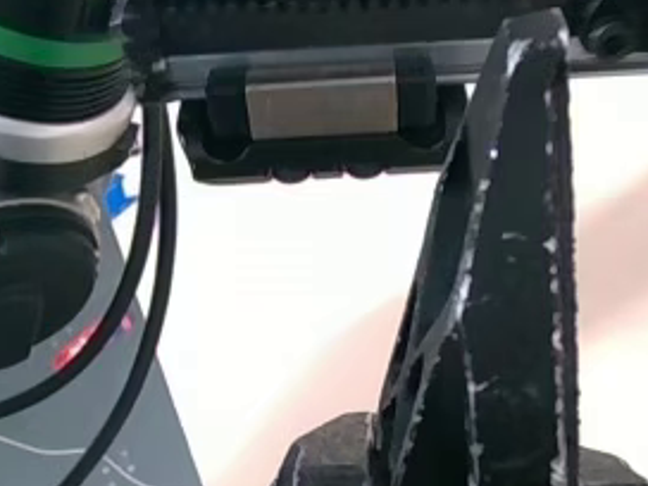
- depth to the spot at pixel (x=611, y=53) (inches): 4.3
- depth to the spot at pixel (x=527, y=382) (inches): 2.6
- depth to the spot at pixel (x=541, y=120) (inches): 2.8
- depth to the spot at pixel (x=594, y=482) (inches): 2.9
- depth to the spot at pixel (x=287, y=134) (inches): 4.6
